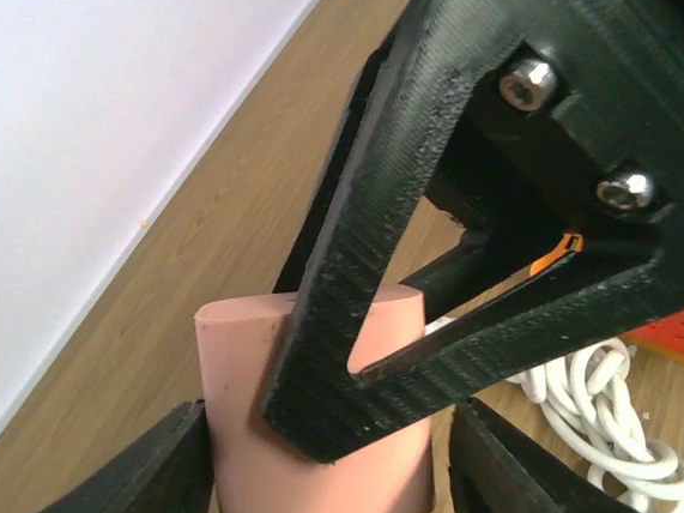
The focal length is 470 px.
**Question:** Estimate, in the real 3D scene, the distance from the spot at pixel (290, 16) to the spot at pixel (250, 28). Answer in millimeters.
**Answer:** around 80 millimeters

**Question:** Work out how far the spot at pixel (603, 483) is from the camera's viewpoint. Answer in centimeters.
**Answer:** around 25.8 centimeters

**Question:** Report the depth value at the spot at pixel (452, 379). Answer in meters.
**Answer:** around 0.074 meters

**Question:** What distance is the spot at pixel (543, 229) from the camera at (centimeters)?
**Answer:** around 12.2 centimeters

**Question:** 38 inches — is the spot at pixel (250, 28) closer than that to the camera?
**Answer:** yes

